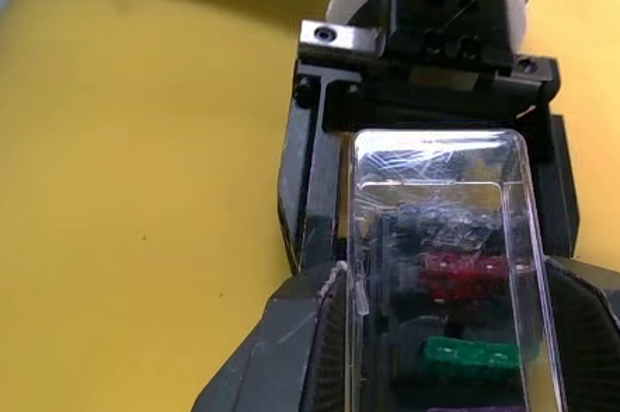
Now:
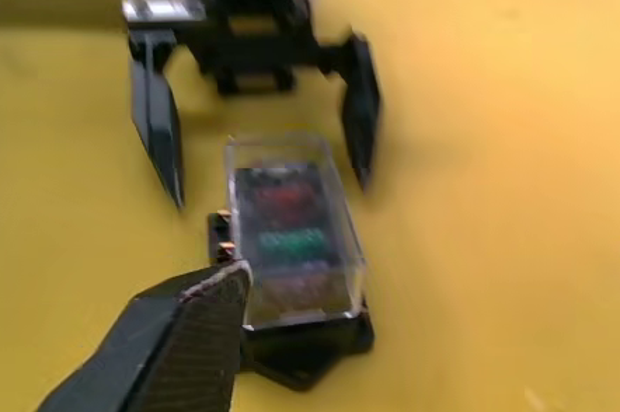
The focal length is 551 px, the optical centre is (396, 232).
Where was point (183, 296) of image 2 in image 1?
on the gripper
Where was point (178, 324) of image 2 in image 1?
on the gripper
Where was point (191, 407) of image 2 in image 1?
on the gripper
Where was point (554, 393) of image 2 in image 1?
out of view
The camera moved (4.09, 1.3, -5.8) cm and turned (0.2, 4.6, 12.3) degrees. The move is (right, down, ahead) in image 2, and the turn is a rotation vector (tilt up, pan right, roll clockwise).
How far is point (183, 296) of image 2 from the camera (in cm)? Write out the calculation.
In image 1: it moves with the camera, so can't triangulate
Estimated depth ≈ 7.5 cm
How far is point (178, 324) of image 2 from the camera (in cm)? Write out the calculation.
In image 1: it moves with the camera, so can't triangulate
Estimated depth ≈ 7.0 cm
